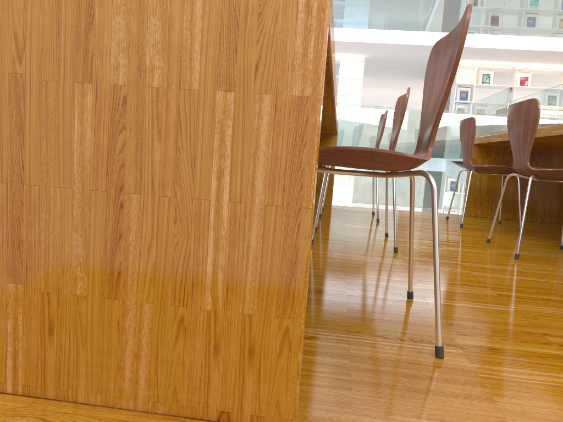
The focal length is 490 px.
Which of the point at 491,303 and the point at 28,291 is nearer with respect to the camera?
the point at 28,291

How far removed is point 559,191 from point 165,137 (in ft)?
12.5

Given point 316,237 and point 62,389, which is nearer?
point 62,389

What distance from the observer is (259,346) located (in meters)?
0.66

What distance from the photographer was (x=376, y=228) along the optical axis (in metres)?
2.76

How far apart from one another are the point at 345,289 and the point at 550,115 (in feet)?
12.0

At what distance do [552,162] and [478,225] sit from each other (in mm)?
962

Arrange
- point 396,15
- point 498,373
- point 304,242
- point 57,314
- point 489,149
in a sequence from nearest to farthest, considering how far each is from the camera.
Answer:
point 304,242 < point 57,314 < point 498,373 < point 489,149 < point 396,15

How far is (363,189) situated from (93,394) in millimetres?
3332

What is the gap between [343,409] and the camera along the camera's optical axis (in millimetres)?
744

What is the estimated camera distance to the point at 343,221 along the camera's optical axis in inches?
116

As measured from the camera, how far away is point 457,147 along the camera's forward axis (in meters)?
3.81

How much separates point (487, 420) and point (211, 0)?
0.72 metres

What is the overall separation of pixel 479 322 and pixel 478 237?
159 cm

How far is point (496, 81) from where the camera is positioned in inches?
432

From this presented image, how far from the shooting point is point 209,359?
0.67 meters

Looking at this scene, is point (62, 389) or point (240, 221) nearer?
point (240, 221)

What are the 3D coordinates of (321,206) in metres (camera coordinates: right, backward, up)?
(0.25, -3.06, 0.03)

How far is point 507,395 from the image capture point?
0.83 m

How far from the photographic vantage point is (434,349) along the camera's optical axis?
1.01m

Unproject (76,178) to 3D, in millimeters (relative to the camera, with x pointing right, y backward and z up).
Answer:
(-281, -667, 44)

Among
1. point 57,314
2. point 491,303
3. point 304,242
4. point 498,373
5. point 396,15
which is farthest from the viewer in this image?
point 396,15

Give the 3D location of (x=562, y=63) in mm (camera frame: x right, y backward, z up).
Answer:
(5018, -8700, 2634)
